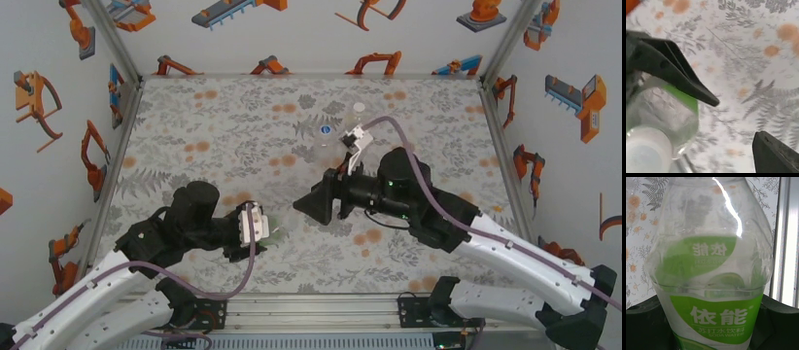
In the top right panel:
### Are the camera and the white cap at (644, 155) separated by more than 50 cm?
No.

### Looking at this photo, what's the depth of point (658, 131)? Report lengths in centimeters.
19.5 cm.

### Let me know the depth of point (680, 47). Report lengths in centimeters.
59.3 cm.

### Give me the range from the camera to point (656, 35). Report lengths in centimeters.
63.7 cm.

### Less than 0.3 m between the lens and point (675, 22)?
No.

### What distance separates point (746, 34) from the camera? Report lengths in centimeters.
53.6 cm.

